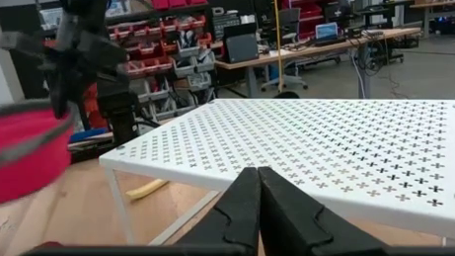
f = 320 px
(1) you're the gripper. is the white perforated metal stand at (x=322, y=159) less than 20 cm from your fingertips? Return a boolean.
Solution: true
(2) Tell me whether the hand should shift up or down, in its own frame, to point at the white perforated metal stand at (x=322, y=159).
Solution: down
